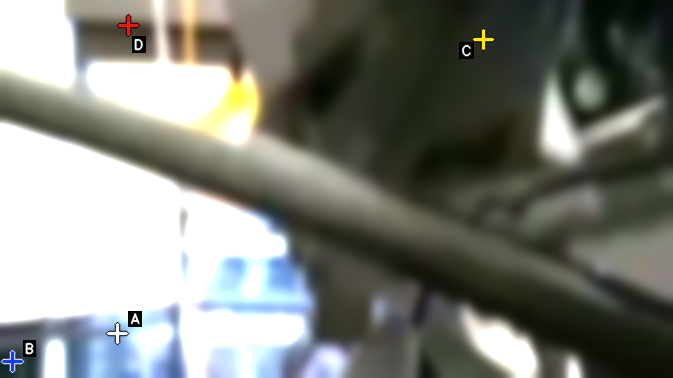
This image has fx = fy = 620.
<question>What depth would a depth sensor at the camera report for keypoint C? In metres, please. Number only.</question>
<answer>0.11</answer>
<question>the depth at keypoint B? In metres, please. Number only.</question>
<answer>2.50</answer>
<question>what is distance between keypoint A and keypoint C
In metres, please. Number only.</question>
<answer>2.97</answer>
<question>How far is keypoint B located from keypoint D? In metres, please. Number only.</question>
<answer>1.72</answer>
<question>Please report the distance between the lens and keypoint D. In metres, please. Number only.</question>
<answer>3.24</answer>
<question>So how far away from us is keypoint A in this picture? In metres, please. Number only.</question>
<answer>2.81</answer>
